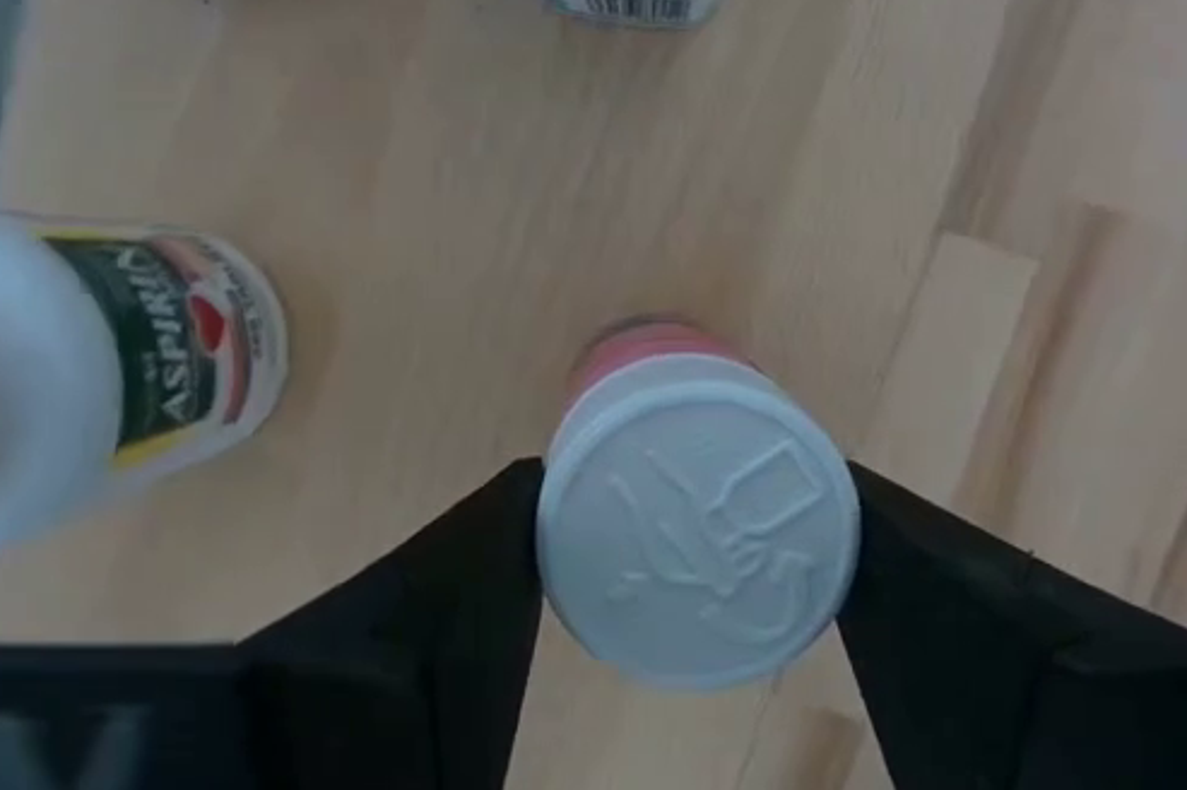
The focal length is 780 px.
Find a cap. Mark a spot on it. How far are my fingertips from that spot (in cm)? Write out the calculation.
Where the fingertips would meet: pixel (696, 504), depth ≈ 11.0 cm
Cap: pixel (697, 497), depth ≈ 8.9 cm
Forward = object depth − fingertip depth = 8.9 − 11.0 = -2.1 cm
Right of the fingertips ≈ -0.2 cm
Down from the fingertips ≈ -0.4 cm
Distance = √(forward² + right² + down²) = √((-2.1)² + (-0.2)² + (-0.4)²) = 2.1 cm
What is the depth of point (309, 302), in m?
0.164
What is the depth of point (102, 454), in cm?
11.1
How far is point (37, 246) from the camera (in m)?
0.107
